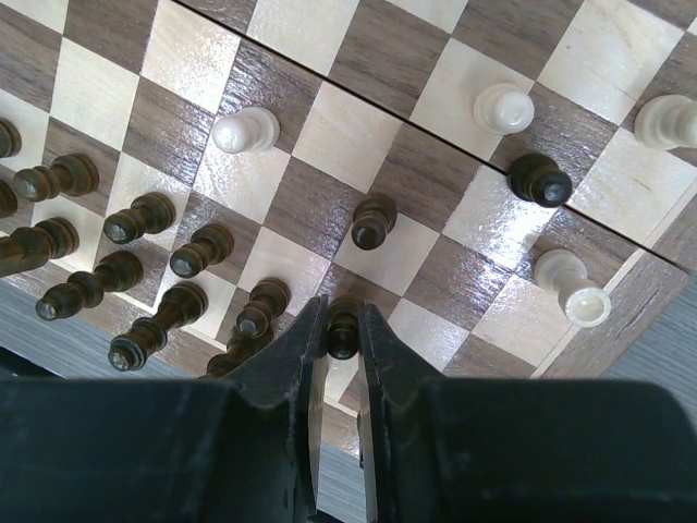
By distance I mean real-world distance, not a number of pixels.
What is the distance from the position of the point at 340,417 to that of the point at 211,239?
98 mm

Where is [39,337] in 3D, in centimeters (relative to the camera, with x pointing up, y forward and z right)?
(-4.2, 23.5, -17.3)

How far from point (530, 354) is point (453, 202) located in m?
0.07

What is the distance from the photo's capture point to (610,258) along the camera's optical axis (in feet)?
0.49

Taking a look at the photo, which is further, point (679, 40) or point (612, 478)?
point (679, 40)

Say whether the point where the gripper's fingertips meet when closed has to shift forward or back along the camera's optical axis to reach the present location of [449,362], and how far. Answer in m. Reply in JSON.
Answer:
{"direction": "forward", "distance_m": 0.024}

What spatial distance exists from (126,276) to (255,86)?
92 mm

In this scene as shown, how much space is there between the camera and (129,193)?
0.17m

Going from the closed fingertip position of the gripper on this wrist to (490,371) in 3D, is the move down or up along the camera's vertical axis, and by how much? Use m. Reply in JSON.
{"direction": "down", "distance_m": 0.026}

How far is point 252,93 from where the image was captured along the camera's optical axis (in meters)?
0.15

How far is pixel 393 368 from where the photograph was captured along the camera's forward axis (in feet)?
0.28

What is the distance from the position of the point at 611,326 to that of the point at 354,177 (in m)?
0.11

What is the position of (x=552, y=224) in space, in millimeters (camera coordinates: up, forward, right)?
(13, 148, 71)

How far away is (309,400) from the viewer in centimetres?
8.6

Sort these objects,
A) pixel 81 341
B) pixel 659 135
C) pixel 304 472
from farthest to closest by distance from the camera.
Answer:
pixel 81 341 > pixel 659 135 > pixel 304 472

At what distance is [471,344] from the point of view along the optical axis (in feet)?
0.55

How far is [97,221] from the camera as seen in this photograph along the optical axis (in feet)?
0.57

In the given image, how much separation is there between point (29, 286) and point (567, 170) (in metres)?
0.23

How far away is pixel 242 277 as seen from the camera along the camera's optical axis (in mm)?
174

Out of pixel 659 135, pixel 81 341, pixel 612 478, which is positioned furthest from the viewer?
pixel 81 341

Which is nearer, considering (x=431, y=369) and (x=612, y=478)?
(x=612, y=478)

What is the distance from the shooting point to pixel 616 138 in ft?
0.45

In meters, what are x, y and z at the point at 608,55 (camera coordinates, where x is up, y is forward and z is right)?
(0.063, 0.128, 0.079)

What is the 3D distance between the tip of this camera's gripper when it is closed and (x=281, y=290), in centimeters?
3.1

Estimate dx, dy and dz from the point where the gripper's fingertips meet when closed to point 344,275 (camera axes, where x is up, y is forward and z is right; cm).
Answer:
(1.3, 1.7, 0.1)

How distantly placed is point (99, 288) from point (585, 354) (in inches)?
7.31
